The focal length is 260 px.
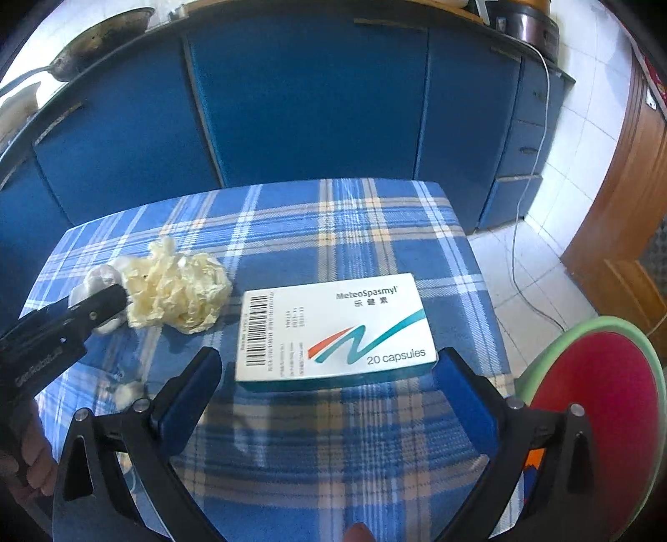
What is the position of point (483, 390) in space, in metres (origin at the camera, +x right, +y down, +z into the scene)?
(0.054, 0.040, 0.072)

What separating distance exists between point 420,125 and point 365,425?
2.021 feet

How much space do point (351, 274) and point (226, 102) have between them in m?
0.401

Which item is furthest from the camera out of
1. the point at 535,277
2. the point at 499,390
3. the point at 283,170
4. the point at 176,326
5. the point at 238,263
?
the point at 535,277

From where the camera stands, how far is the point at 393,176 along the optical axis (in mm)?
597

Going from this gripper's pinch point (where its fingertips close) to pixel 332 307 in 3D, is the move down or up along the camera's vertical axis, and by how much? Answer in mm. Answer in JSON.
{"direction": "up", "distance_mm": 22}

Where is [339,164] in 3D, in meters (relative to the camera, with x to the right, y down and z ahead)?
(0.019, -0.243, 0.523)

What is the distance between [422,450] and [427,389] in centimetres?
3.1

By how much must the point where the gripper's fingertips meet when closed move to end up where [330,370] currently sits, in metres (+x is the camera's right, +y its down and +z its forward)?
(-0.001, 0.002, -0.029)

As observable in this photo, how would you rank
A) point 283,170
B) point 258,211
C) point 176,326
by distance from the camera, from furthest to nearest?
point 283,170, point 258,211, point 176,326

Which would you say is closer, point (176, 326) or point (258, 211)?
point (176, 326)

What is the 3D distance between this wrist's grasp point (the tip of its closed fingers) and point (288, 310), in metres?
0.031

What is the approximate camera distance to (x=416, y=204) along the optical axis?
0.647ft

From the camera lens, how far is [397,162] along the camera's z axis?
1.864ft

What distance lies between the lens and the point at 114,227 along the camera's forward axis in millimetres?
226

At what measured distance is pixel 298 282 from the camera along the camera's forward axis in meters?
0.154

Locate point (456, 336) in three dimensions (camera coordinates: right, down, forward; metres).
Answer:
(0.068, 0.033, 0.124)

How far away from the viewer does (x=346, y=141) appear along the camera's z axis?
1.592ft

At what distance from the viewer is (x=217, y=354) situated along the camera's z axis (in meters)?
0.105

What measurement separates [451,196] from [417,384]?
2.518 feet

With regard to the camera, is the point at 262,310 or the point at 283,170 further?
the point at 283,170

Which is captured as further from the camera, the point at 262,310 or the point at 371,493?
the point at 262,310

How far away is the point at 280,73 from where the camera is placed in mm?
334

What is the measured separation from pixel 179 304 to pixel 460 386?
136 millimetres

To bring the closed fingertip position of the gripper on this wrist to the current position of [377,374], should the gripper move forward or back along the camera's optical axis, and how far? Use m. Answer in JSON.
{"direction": "back", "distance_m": 0.027}

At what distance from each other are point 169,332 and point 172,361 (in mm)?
22

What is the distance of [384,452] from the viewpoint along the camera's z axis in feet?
0.300
